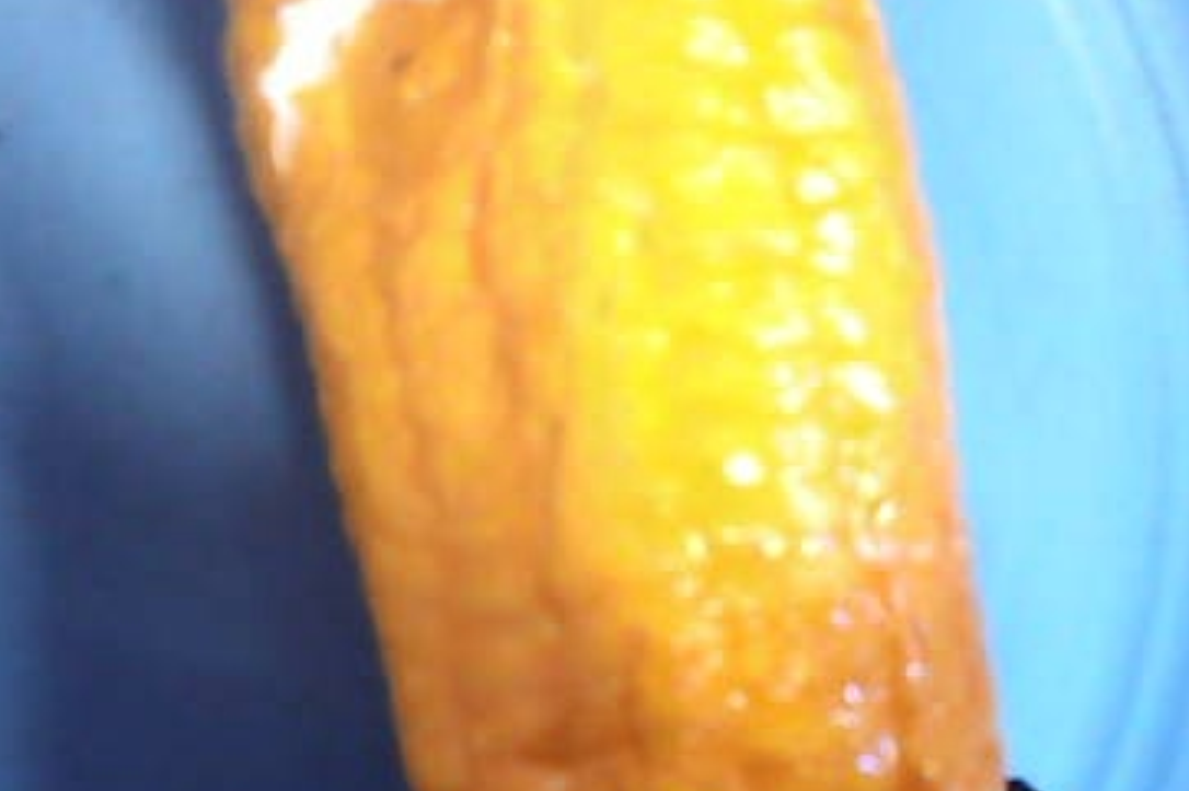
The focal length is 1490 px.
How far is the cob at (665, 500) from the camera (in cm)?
10.4
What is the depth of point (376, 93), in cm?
10.0
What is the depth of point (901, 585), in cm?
10.1
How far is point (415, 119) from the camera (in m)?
0.100
